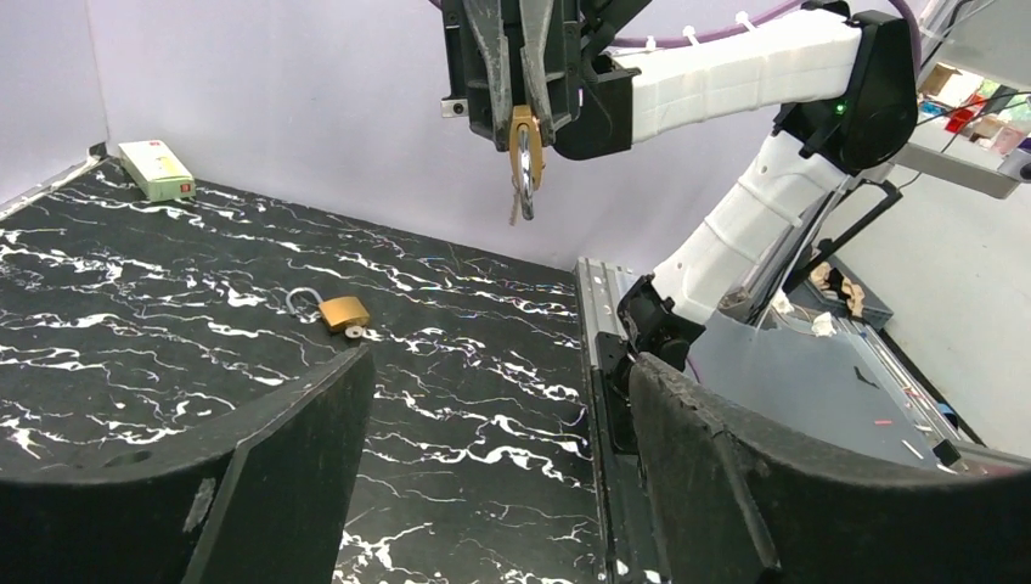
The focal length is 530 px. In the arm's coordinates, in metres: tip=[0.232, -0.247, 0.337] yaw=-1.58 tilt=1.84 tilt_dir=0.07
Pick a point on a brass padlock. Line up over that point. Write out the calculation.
Brass padlock: at (525, 152)
Going straight down, the gripper lands: below the image
Offset right in the image ≈ 0.003 m
Offset up in the image ≈ 0.099 m
Image right, in the arm's axes = (cos(yaw), sin(yaw)) = (cos(-1.58), sin(-1.58)) = (-0.009, -1.000)
Image up, in the arm's axes = (-sin(yaw), cos(yaw)) = (1.000, -0.009)
Move = offset right × image right + offset up × image up = 0.003 × (-0.009, -1.000) + 0.099 × (1.000, -0.009) = (0.099, -0.004) m
Goal = tip + move = (0.232, -0.247) + (0.099, -0.004) = (0.331, -0.251) m
Distance to move = √(0.099² + (-0.004)²) = 0.099 m
Lined up to begin with (within 0.02 m)? 0.099 ≥ 0.02, so no
